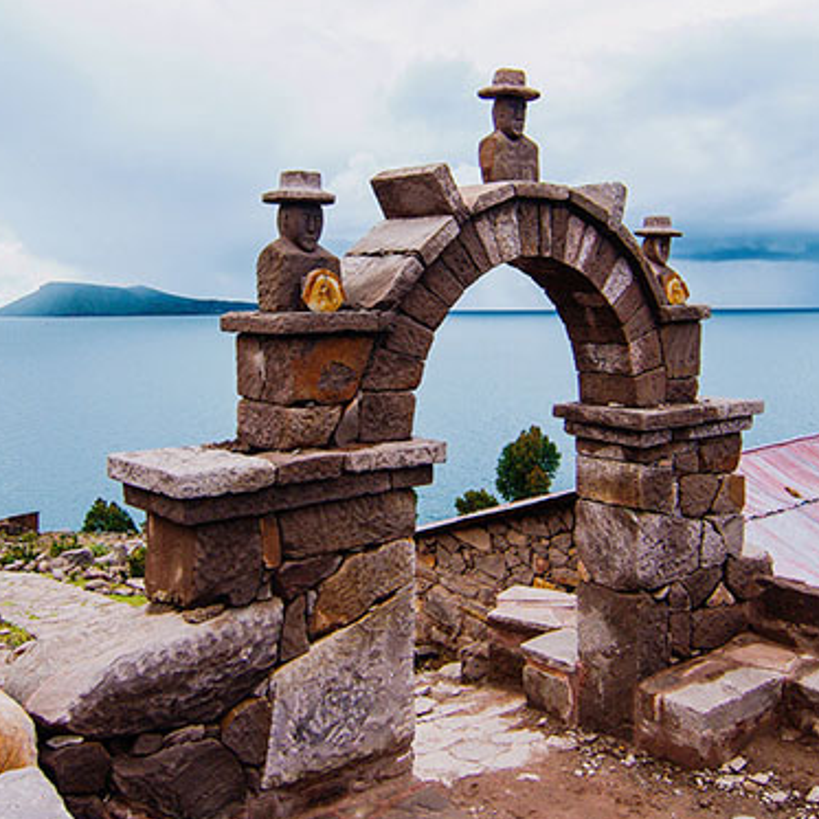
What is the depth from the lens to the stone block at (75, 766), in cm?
365.2
